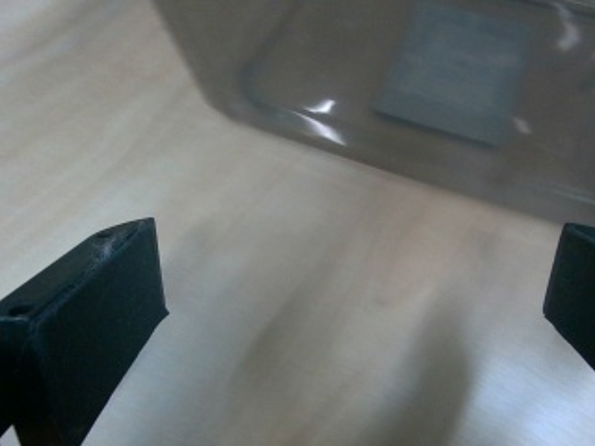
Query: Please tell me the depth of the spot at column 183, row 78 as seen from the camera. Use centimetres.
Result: About 17.8 cm.
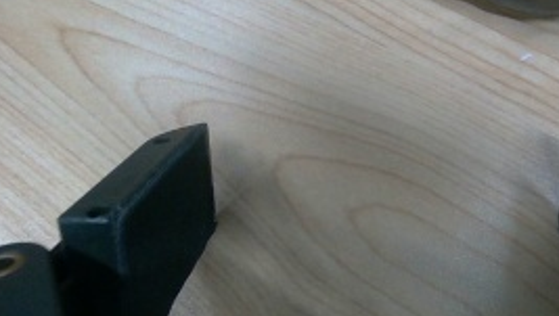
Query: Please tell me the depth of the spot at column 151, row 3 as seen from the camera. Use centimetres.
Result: About 13.6 cm.
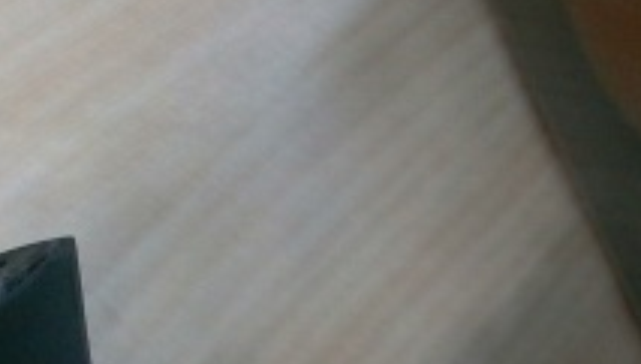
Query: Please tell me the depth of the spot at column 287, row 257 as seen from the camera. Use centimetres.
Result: About 13.5 cm.
